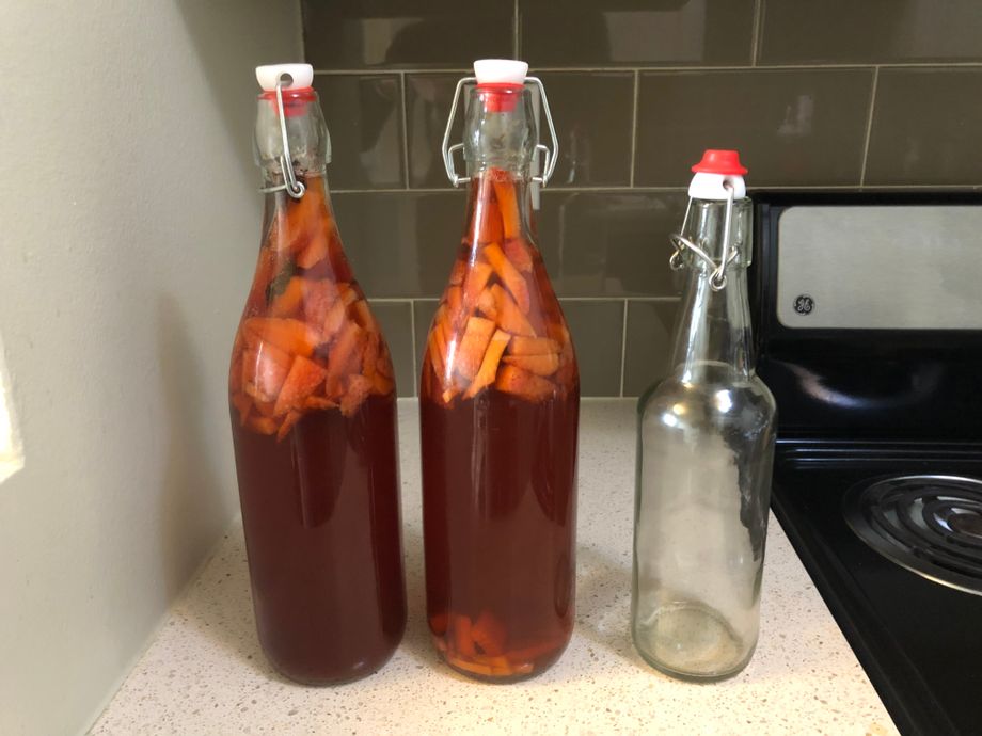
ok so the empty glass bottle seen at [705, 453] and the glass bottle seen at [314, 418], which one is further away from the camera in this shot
the empty glass bottle
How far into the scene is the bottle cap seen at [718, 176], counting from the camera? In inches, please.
22.7 in
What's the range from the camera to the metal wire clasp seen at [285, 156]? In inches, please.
22.6 in
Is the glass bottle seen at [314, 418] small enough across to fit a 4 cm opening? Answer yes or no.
no
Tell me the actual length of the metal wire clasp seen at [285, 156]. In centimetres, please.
5.9 cm
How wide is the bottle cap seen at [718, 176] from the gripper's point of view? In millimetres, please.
29 mm
